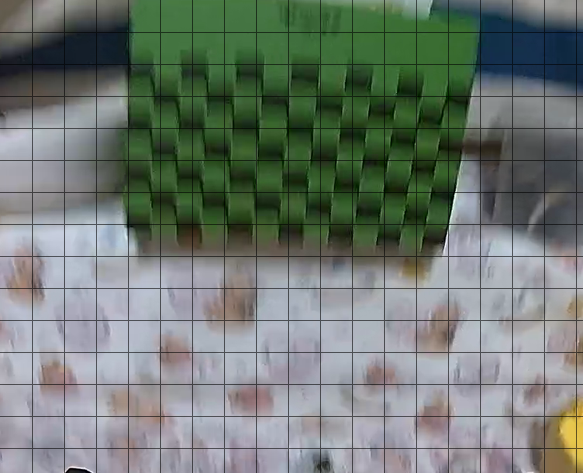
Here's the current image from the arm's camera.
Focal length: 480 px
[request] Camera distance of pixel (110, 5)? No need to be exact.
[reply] approximately 31cm
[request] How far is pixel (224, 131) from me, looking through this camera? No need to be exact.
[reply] approximately 23cm
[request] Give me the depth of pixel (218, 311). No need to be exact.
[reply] approximately 28cm
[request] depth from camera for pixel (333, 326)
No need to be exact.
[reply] approximately 29cm
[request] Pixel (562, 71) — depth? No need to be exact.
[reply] approximately 34cm
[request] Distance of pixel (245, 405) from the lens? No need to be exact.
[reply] approximately 30cm
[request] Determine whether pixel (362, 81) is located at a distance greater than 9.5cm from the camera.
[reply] yes
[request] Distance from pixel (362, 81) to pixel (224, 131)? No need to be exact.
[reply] approximately 7cm
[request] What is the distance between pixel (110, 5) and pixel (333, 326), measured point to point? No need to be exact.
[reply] approximately 28cm
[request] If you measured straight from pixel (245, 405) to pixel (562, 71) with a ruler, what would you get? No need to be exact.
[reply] approximately 36cm
